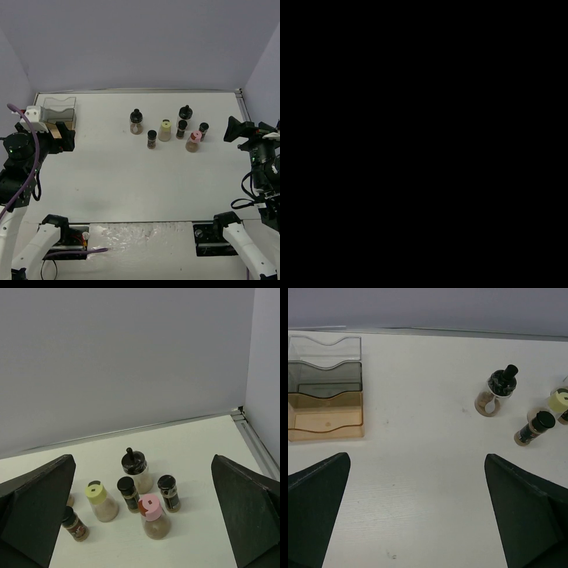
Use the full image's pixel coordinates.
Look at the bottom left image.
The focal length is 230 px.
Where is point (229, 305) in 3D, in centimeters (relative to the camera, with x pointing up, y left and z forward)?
(31.8, -23.3, 58.9)

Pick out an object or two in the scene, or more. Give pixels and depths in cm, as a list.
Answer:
- pink-capped jar (153, 515): 47.1 cm

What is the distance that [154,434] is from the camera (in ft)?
2.595

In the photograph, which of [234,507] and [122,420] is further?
[122,420]

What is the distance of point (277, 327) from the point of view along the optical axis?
51.3 centimetres

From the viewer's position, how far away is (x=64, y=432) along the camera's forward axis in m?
0.862

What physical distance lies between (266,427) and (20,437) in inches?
33.37

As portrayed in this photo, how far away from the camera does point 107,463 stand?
0.739 metres

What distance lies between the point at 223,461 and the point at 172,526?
466mm

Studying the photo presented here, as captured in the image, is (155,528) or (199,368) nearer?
(155,528)

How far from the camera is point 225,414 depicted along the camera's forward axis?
0.814 m

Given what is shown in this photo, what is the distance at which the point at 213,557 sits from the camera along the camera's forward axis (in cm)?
47.2

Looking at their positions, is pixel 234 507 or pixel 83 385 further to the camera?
pixel 83 385

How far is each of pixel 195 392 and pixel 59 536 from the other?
584mm

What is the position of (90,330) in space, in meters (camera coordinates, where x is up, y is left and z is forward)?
(0.263, 0.133, 0.615)

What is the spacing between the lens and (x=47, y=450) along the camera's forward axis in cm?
85.5

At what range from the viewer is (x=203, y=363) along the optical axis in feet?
2.286

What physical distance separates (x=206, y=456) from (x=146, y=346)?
36.3 centimetres
